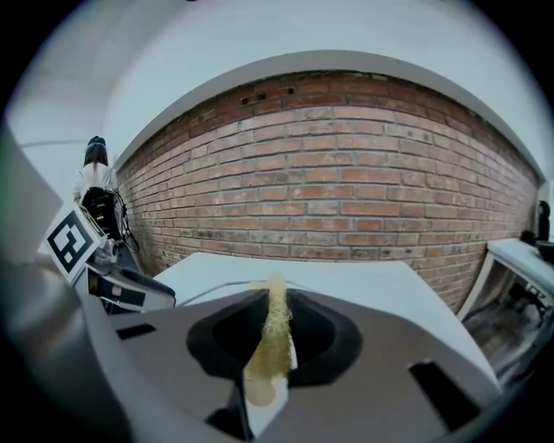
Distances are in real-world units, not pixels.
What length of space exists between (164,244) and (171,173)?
0.51 m

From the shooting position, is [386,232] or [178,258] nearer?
[386,232]

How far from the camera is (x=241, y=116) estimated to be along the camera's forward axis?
0.44 m

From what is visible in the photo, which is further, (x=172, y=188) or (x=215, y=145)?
(x=172, y=188)

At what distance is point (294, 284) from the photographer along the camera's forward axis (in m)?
0.32

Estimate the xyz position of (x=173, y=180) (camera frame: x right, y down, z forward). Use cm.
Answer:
(-59.2, -24.4, 60.4)

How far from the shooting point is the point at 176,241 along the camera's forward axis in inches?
27.95

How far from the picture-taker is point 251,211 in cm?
52.7

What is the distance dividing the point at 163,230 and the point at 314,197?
3.187 feet

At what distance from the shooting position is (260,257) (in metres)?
0.57

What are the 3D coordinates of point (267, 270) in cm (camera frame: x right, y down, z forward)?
(-3.4, 14.3, 38.4)

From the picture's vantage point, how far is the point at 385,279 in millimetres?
276

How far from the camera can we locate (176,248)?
28.62 inches

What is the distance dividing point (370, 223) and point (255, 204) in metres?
0.44

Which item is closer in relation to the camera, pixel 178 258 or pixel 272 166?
pixel 272 166

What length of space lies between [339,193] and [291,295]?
0.42 metres

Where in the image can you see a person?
[93,172]

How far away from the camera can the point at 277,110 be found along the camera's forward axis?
0.40 m
